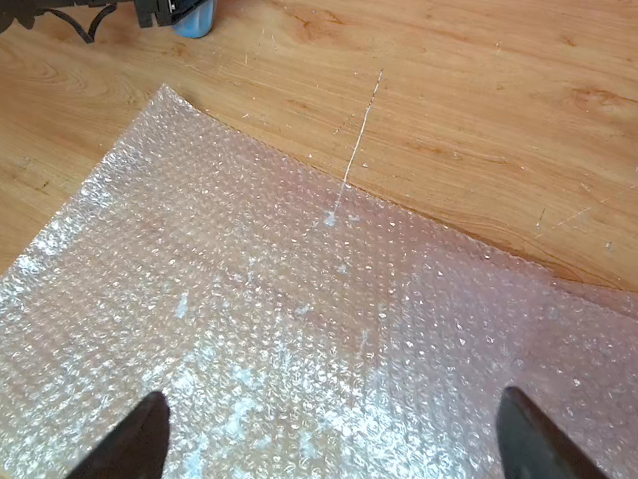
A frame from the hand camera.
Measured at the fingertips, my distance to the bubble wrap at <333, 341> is 224 millimetres.
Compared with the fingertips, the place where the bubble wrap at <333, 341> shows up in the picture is higher.
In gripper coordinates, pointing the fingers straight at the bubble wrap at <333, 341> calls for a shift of 3 millimetres left and 153 millimetres down.
